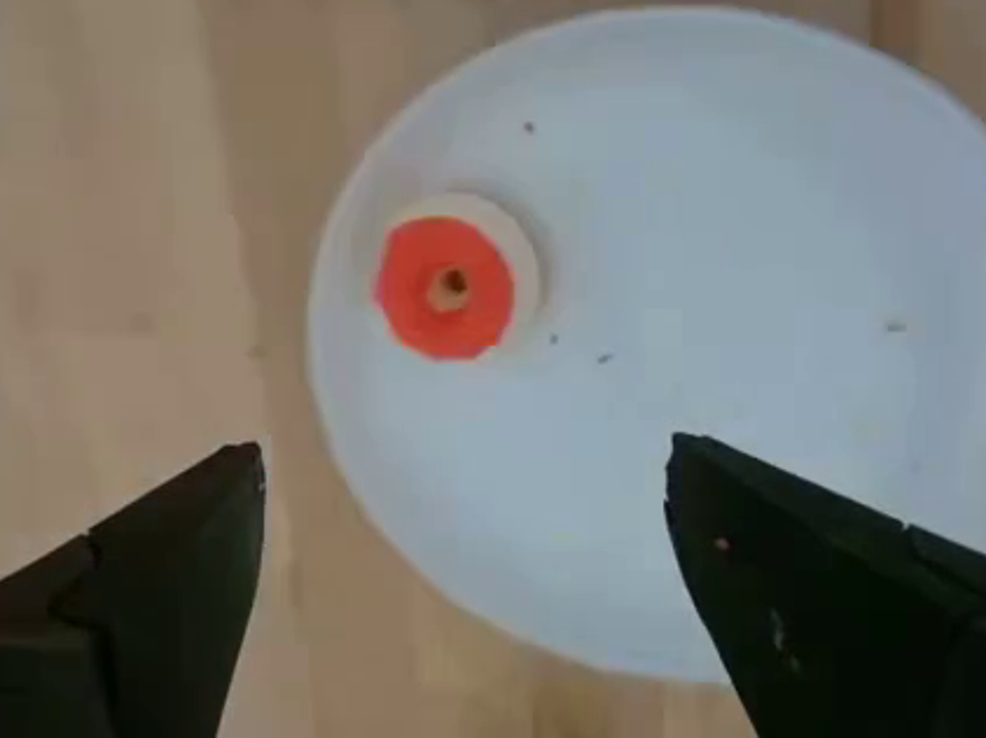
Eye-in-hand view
**Question:** Compute the up-down displacement of the white plate at 758,248 from the gripper's pointing axis in the gripper's own frame.
**Answer:** up 0.6 cm

**Question:** Is the arm lined up on the red donut at 449,286, give or take 3 cm?
(A) No
(B) Yes
**Answer:** B

**Question:** does the gripper need to shift right to line up with the white plate at 758,248
(A) Yes
(B) No
**Answer:** A

